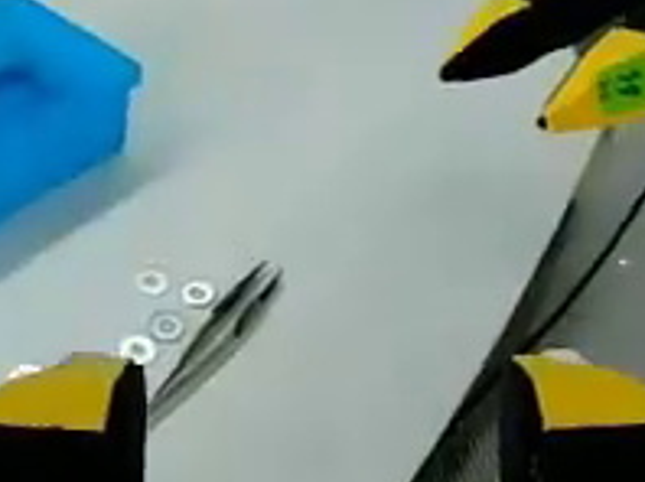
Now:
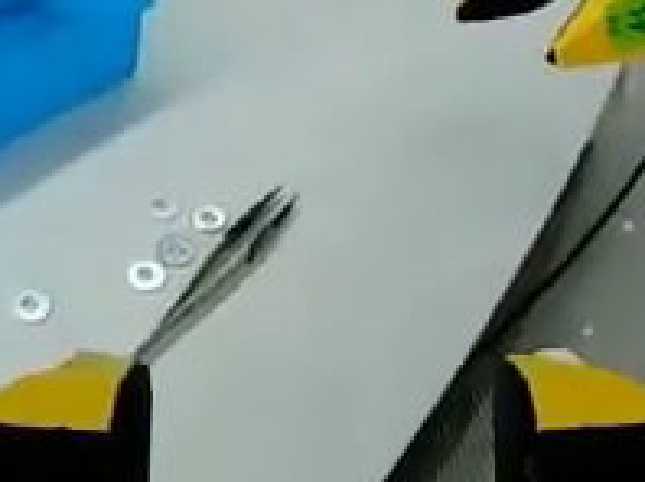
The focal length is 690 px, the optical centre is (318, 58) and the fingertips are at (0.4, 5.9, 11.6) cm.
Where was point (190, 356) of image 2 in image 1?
[183, 426]
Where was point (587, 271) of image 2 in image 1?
[574, 326]
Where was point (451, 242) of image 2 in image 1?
[435, 306]
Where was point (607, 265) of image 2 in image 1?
[594, 317]
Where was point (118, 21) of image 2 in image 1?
[106, 97]
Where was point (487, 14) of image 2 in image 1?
[470, 75]
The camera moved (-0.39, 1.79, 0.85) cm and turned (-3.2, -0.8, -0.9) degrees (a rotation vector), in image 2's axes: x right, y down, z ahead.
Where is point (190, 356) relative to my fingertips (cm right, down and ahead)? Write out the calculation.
Same point in image 1: (183, 426)
Lens distortion: too large to triangulate
Estimated depth ~ 23.7 cm
Right of the camera ~ -4.8 cm
Down from the camera ~ 11.1 cm
From the fingertips = (right, down, depth) - fingertips = (-4.8, 11.1, 23.7) - (0.4, 5.9, 11.6) = (-5.2, 5.2, 12.1) cm
If I closed now, would that point be between the fingertips? no
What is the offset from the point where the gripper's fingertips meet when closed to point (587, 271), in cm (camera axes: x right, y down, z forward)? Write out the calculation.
Same point in image 1: (574, 326)
Lens distortion: too large to triangulate
Estimated depth ~ 31.0 cm
Right of the camera ~ 13.3 cm
Down from the camera ~ 10.5 cm
From the fingertips = (right, down, depth) - fingertips = (13.3, 10.5, 31.0) - (0.4, 5.9, 11.6) = (12.9, 4.6, 19.4) cm
If I closed now, would that point be between the fingertips? no
